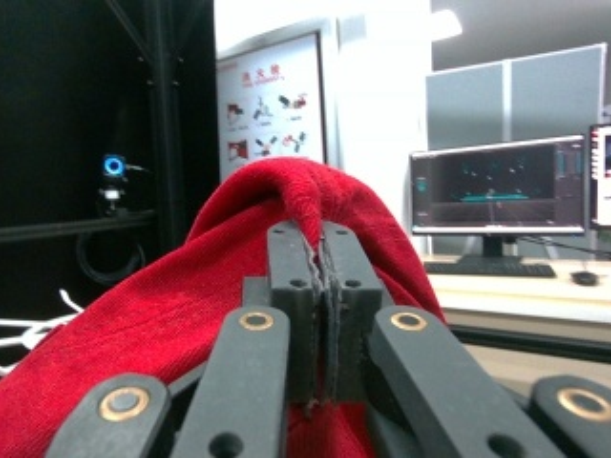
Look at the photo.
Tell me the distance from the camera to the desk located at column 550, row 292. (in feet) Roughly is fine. Roughly 4 feet from the viewpoint.
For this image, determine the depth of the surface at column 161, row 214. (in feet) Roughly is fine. Around 5 feet.
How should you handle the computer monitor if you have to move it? Support its base and avoid pressing the screen.
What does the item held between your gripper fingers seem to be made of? It seems to be made of soft woven or knitted fabric.
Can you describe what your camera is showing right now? Your gripper is pinching a red cloth, with a desk holding a monitor, keyboard and mouse on the right, a poster on the wall behind, and a dark area with a blue-lit device on the left.
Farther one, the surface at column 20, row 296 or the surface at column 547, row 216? Probably the surface at column 547, row 216.
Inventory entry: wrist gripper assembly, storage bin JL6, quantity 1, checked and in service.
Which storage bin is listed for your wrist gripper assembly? Bin JL6
